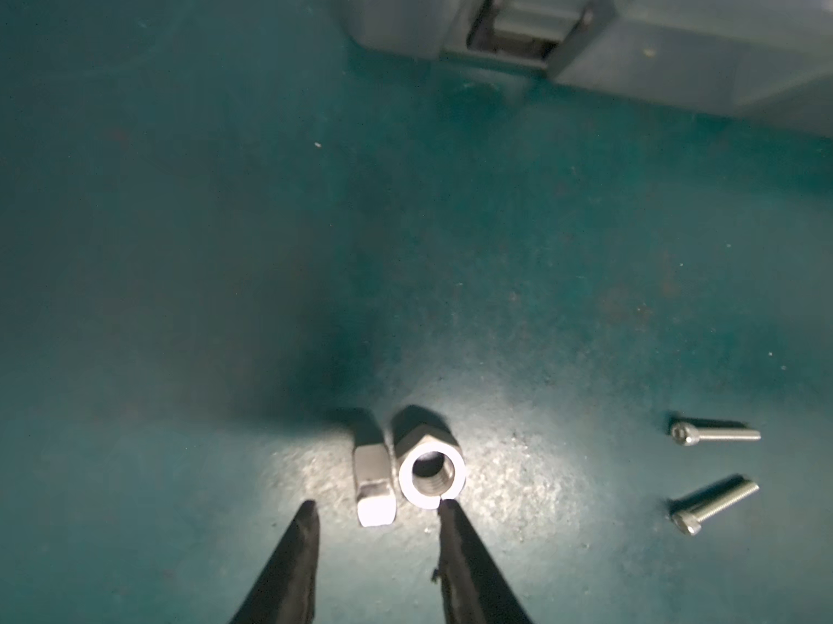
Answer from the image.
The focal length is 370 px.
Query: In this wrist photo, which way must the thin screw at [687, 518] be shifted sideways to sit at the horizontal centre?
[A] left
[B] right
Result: A
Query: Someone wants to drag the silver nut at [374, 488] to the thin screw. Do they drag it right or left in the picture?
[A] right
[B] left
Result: A
